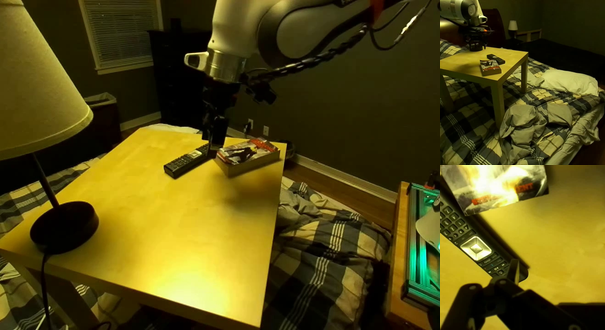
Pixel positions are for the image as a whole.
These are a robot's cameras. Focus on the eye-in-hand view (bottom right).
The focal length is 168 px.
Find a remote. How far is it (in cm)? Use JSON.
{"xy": [469, 233], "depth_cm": 21.6}
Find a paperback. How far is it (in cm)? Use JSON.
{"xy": [495, 190], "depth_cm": 18.3}
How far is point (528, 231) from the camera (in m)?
0.251
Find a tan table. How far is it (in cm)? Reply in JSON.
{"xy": [585, 233], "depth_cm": 25.7}
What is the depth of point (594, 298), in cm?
35.5
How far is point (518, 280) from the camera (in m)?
0.145
